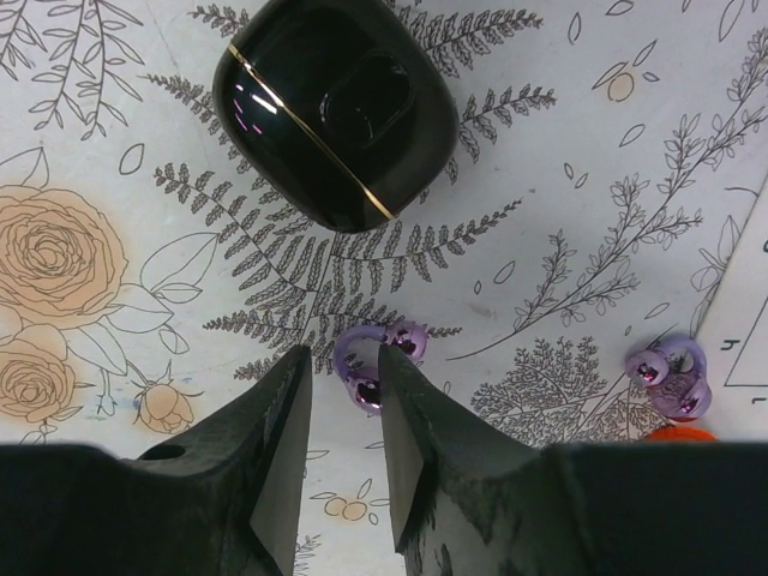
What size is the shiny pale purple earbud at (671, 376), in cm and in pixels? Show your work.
True size ≈ 2.8 cm
Edge pixels: (657, 345), (691, 419)
Size in the image = √((691 - 657)² + (419 - 345)²) = 81 px
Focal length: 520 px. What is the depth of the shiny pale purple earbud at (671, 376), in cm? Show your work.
Distance from the camera = focal length × true size / size in the image = 520 × 2.8 / 81 = 18.0 cm
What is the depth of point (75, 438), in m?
0.16
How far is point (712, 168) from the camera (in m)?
0.15
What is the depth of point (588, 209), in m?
0.15
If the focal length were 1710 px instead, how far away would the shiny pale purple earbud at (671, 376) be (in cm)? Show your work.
Distance from the camera = focal length × true size / size in the image = 1710 × 2.8 / 81 = 59.1 cm
